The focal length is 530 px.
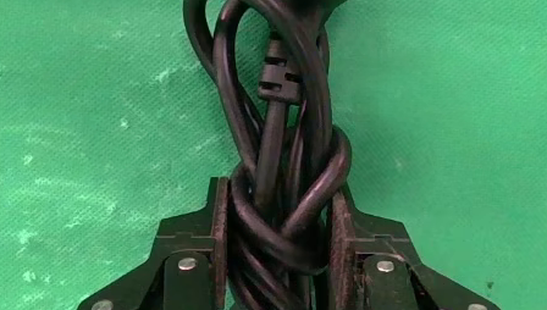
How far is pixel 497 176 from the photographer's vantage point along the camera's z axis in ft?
0.631

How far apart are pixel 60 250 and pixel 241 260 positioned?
75mm

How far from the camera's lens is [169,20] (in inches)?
6.90

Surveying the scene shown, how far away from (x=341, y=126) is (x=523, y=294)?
0.312ft

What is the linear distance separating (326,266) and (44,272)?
0.332ft

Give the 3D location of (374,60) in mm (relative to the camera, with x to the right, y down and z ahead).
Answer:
(34, -32, 183)

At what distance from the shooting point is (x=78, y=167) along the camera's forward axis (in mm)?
177

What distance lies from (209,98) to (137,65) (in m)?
0.026

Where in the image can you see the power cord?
(274,127)

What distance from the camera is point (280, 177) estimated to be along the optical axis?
0.150 meters

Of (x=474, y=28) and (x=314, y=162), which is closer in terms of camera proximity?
(x=314, y=162)

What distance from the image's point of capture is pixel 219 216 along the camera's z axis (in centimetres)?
13.9

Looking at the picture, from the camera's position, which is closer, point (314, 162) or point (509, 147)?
point (314, 162)

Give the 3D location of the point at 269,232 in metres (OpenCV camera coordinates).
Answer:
(-0.001, 0.021, 0.143)

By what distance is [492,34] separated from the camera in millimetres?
186

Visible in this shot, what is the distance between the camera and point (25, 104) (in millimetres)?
173

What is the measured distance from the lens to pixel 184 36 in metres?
0.176
